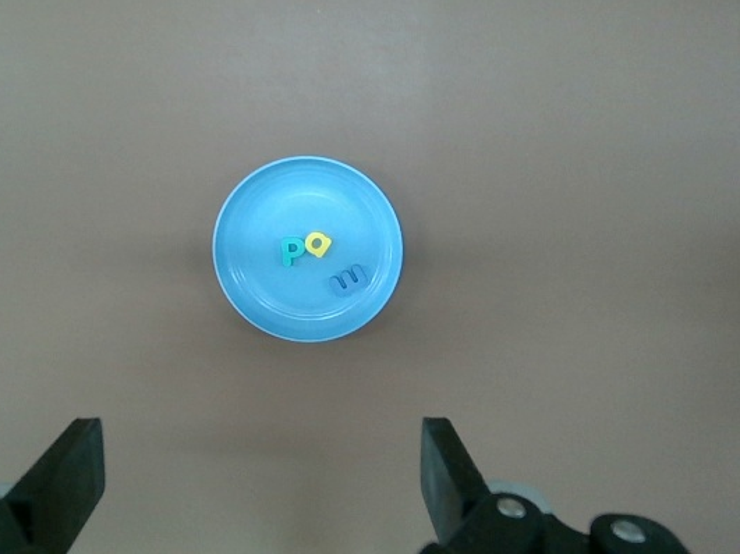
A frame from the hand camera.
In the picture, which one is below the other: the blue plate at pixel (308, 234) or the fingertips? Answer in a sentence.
In the picture, the fingertips are below the blue plate at pixel (308, 234).
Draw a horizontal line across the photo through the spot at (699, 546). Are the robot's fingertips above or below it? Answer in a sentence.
In the photo, the robot's fingertips are above the spot at (699, 546).
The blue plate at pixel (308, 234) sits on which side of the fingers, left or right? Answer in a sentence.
Measured against the claw, the blue plate at pixel (308, 234) lies right.
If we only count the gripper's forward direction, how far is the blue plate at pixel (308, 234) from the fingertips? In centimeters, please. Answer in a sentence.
The approach depth from the fingertips to the blue plate at pixel (308, 234) is about 41.7 centimeters.
